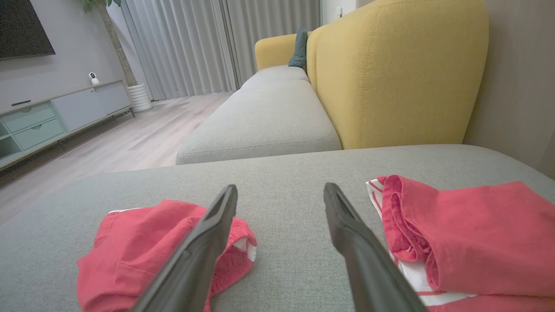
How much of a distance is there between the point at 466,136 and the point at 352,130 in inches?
12.10

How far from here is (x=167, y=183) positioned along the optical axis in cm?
44.3

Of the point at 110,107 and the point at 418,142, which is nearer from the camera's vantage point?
the point at 418,142

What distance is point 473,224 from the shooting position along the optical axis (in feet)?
0.712

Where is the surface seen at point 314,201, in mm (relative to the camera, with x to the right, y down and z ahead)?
(57, 69, 322)

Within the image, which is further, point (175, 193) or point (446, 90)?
point (446, 90)

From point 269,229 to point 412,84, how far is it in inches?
19.20

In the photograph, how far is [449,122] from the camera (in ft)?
1.813

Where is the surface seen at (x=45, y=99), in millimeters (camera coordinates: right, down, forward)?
(-2068, -513, 1855)

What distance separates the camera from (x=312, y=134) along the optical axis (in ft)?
2.264

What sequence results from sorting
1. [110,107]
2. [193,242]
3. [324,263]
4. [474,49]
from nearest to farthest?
[193,242], [324,263], [474,49], [110,107]

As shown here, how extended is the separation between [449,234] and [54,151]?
3.050m

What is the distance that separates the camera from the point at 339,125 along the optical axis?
73.1cm

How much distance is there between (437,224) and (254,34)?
386.2 cm

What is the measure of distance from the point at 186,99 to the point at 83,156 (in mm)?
2081

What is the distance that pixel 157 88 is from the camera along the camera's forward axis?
3.911 meters

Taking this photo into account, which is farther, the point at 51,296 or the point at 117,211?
the point at 117,211

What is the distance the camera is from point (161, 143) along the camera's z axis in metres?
1.843

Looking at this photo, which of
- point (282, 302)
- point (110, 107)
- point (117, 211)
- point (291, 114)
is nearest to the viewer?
point (282, 302)

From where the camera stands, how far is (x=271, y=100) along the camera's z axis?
1.051 m

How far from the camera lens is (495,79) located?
493mm

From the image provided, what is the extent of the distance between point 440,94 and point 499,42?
0.161 m

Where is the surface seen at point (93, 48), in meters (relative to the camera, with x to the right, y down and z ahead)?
(-2.423, -1.429, 2.840)
